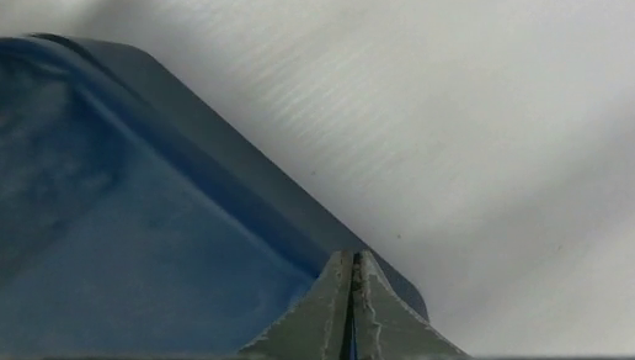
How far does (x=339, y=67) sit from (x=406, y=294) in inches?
3.82

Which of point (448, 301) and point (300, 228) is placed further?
point (448, 301)

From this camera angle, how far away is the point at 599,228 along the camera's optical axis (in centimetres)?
21.7

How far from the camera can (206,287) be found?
168mm

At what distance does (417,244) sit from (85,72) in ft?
0.462

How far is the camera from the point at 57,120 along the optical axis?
0.525 ft

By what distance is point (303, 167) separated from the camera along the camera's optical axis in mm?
224

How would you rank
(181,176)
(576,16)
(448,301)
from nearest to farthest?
(181,176) < (576,16) < (448,301)

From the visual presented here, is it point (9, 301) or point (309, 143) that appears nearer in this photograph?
point (9, 301)

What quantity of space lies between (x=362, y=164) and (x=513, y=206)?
6.6 centimetres

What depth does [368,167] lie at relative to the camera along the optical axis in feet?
0.725

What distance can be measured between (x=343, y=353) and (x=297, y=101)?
0.148 metres

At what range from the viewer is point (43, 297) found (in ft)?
0.573

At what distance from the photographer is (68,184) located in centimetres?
16.5

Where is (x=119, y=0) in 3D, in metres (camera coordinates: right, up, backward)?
(-0.077, 0.070, -0.217)

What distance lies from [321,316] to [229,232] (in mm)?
72

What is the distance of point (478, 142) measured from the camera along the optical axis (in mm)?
215

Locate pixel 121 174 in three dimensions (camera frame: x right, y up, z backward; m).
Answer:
(-0.058, 0.001, -0.162)

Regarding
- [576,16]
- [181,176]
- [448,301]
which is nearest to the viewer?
[181,176]

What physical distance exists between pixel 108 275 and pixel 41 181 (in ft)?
0.113

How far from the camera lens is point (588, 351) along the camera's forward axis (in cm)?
22.8

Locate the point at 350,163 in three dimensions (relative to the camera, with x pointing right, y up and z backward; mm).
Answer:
(14, 7, -221)
